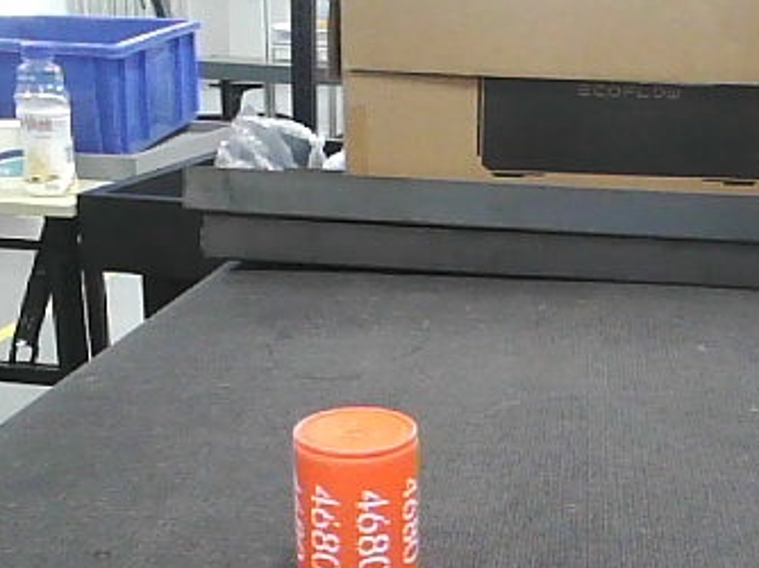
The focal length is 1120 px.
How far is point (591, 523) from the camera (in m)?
0.51
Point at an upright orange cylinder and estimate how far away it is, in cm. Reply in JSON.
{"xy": [360, 525], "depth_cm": 39.6}
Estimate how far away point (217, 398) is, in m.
0.66
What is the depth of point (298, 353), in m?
0.75
